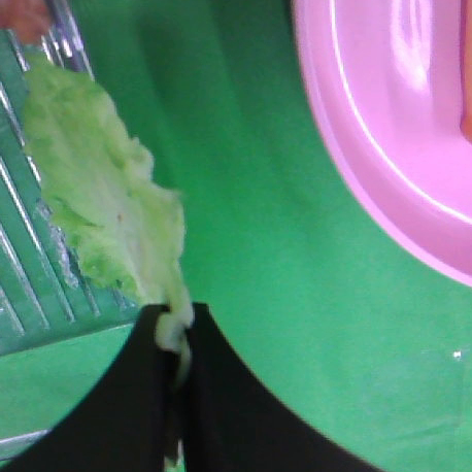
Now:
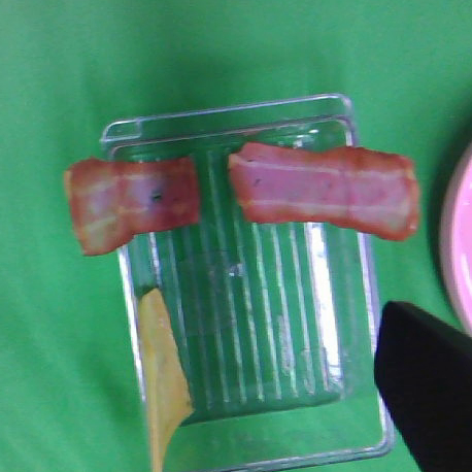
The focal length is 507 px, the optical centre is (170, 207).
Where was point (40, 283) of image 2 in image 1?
out of view
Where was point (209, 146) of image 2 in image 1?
out of view
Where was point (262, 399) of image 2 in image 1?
[52, 329]
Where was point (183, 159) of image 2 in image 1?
out of view
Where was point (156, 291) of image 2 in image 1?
out of view
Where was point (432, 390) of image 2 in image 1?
on the gripper
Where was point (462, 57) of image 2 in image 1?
out of view
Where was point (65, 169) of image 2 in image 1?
out of view
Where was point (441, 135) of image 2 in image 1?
out of view
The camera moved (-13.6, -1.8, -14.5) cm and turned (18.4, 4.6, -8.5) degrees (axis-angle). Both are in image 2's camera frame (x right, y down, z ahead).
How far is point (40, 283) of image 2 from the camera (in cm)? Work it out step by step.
Same point in image 1: out of view, so can't triangulate
Estimated depth: about 31.6 cm
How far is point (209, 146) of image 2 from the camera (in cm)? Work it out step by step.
Same point in image 1: out of view, so can't triangulate
Estimated depth: about 31.3 cm
